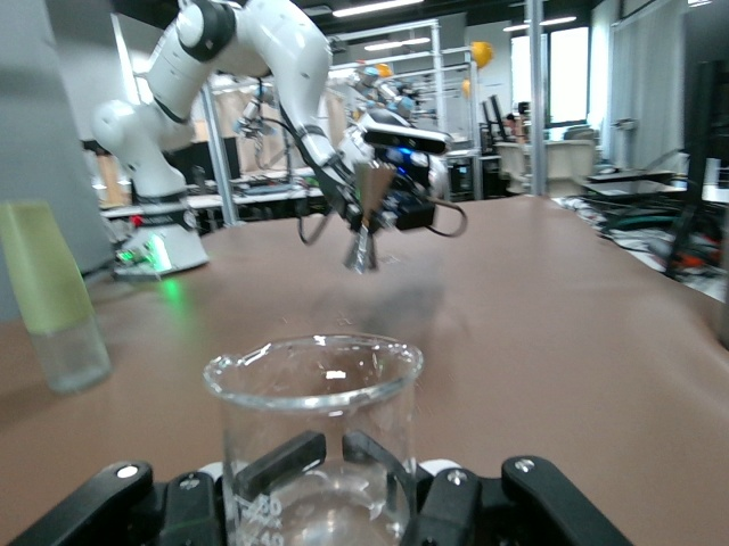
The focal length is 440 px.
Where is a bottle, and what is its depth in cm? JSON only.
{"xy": [50, 295], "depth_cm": 51.1}
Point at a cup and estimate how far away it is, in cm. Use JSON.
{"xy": [313, 421], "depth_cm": 9.0}
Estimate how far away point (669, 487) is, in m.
0.304
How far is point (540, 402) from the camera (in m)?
0.416
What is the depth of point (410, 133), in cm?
52.8
